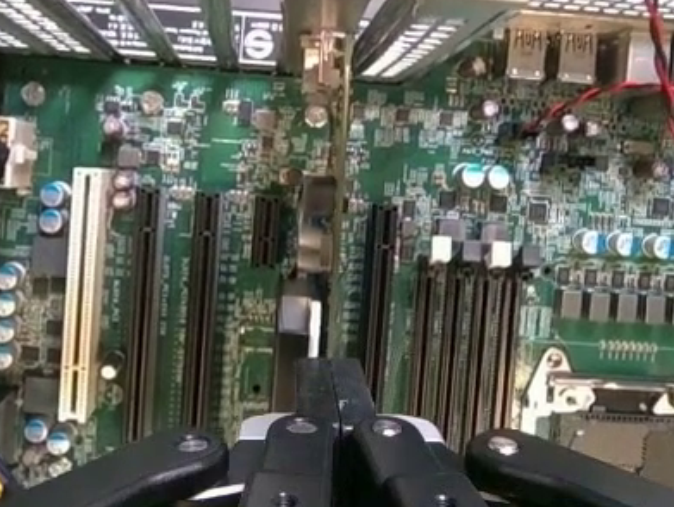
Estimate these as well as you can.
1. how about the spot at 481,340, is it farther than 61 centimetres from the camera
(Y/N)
N.
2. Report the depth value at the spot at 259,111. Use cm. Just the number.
23.6
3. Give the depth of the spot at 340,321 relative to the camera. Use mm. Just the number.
247
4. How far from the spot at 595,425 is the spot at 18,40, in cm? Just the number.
23.9
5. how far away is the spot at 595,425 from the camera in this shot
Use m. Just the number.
0.259
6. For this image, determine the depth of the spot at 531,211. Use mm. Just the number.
251
